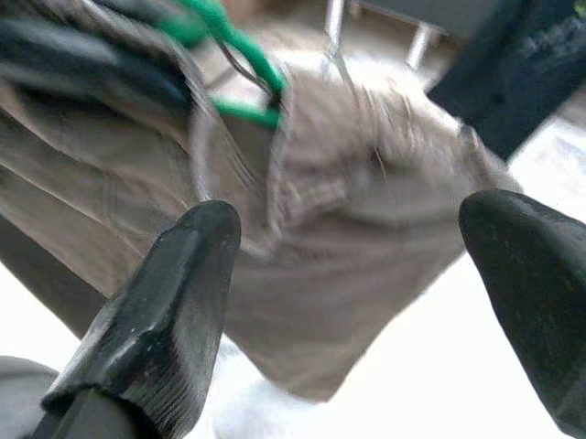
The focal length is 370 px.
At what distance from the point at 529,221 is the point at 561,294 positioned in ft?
0.053

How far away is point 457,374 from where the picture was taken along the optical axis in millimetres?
808

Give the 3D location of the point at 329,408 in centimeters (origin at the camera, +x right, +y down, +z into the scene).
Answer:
(6.5, 40.1, 75.6)

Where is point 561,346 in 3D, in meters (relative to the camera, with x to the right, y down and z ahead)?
(0.046, 0.023, 0.065)

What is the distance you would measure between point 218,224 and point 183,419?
0.039 m

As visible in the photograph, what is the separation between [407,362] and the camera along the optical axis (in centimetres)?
81.1

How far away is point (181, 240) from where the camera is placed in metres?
0.069

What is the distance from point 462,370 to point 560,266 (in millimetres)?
881

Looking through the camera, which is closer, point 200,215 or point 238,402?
point 200,215

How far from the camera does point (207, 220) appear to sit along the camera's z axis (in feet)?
0.262

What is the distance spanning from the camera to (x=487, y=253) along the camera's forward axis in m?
0.091

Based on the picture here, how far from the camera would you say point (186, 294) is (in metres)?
0.061

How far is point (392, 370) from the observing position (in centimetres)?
80.1

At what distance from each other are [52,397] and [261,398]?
769 millimetres

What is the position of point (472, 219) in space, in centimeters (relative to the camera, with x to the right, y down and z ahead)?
(4.6, 0.2, 9.7)

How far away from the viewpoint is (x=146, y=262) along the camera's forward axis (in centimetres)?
6.6

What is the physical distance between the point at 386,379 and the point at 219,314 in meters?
0.814

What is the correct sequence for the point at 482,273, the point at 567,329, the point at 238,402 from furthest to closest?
1. the point at 238,402
2. the point at 482,273
3. the point at 567,329

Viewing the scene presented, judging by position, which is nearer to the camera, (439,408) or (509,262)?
(509,262)

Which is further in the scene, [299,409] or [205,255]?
[299,409]

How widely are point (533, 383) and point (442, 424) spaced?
836 mm

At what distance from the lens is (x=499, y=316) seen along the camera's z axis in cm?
8.7

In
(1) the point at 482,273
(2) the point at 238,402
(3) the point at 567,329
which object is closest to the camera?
(3) the point at 567,329
